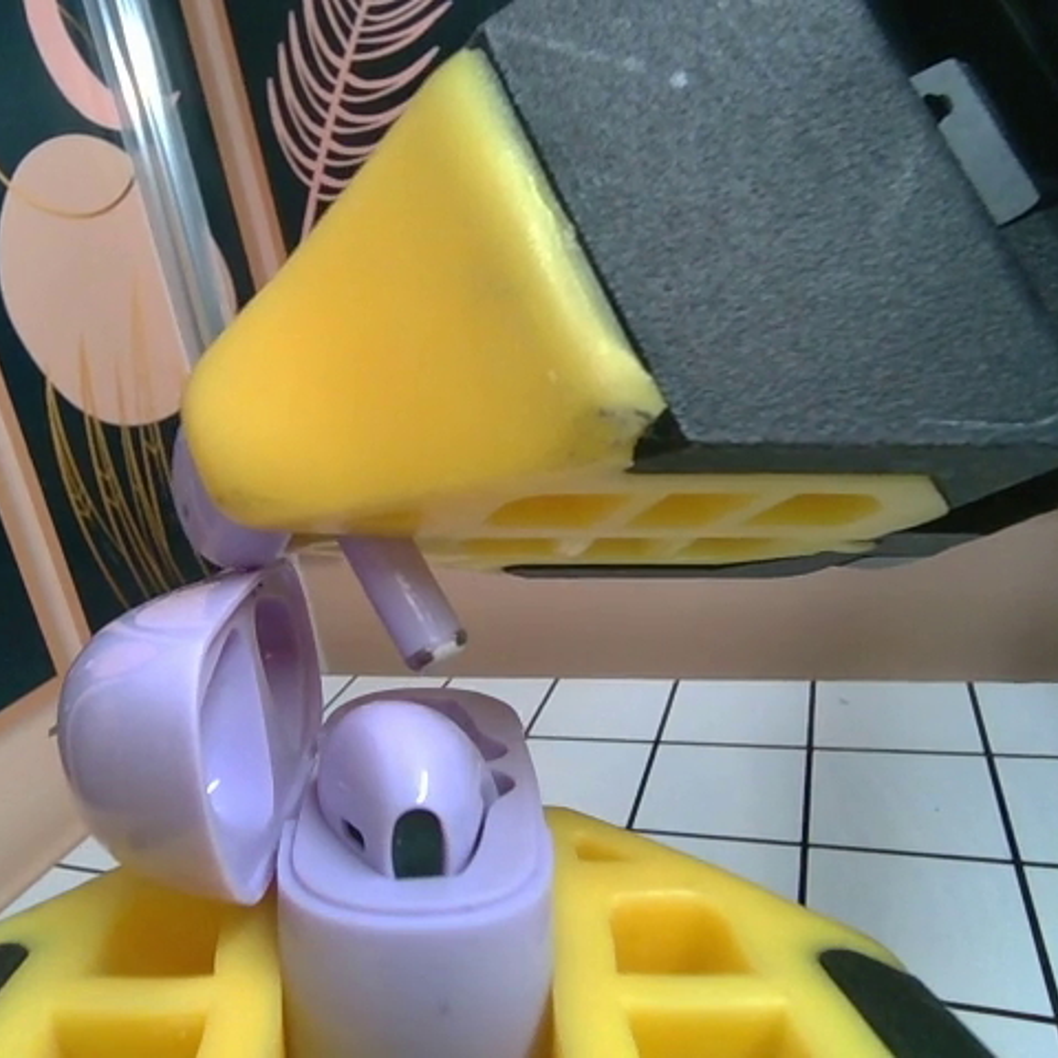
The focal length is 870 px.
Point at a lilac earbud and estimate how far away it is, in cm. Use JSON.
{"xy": [406, 787], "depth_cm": 6.2}
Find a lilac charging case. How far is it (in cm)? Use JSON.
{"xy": [190, 728], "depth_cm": 6.3}
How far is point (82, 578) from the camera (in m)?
0.720
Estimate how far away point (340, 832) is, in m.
0.065
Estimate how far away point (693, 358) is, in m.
0.060
